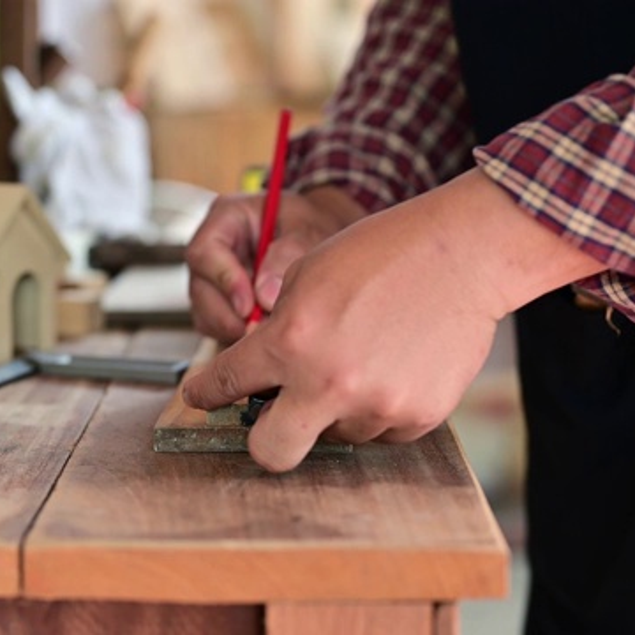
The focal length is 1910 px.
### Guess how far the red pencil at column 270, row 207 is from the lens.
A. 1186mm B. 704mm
A.

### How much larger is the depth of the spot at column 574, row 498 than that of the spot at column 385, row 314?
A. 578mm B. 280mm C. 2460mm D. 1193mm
B.

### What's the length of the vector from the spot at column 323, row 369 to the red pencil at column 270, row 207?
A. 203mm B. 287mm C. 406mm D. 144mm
B.

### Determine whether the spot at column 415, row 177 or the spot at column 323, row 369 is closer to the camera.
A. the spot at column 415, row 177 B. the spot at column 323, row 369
B.

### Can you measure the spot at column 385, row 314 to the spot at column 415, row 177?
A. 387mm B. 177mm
A.

